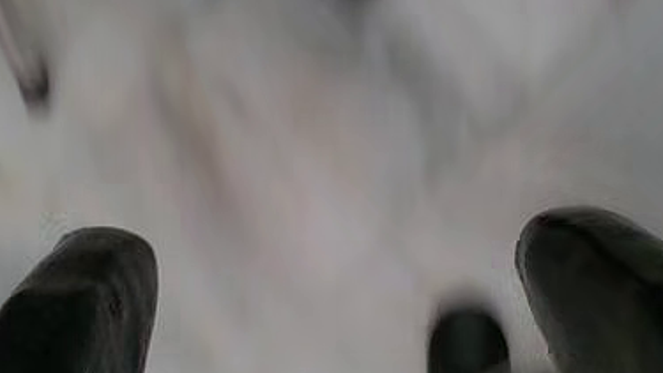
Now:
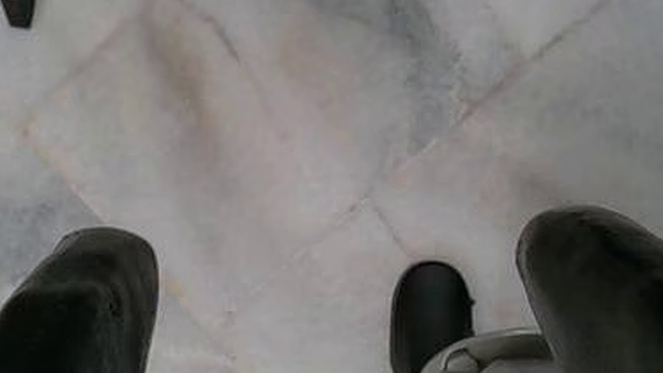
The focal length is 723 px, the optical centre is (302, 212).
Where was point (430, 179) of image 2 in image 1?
[447, 218]
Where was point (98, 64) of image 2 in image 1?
[113, 134]
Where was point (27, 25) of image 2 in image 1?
[43, 101]
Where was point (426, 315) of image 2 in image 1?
[462, 358]
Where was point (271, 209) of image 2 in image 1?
[292, 261]
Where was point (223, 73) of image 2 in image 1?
[235, 132]
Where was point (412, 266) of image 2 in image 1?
[437, 305]
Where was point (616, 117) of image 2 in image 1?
[626, 140]
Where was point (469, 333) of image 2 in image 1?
[500, 368]
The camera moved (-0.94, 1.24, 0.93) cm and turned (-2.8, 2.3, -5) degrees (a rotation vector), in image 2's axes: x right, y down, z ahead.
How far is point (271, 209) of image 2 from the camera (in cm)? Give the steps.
Same point in image 1: (292, 261)
Lens distortion: small
Corrected for the turn = (292, 261) rotated by (2.8, -2.3, 5) degrees = (260, 223)
Shift in y = 223 − 209 = 14 px
Pixels from centre = 223 − 212 = 11 px
Depth = (focal length × move down − pixels from centre × move ahead) / shift = (723 × 1.24 − 11 × 0.93) / 14 = (896.52 − 10.23) / 14 = 886.29 / 14 = 63.3 cm
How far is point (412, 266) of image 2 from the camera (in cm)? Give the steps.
Same point in image 1: (437, 305)
Lens distortion: small
Corrected for the turn = (437, 305) rotated by (2.8, -2.3, 5) degrees = (400, 279)
Shift in y = 279 − 266 = 13 px
Pixels from centre = 279 − 212 = 67 px
Depth = (focal length × move down − pixels from centre × move ahead) / shift = (723 × 1.24 − 67 × 0.93) / 13 = (896.52 − 62.31) / 13 = 834.21 / 13 = 64.2 cm
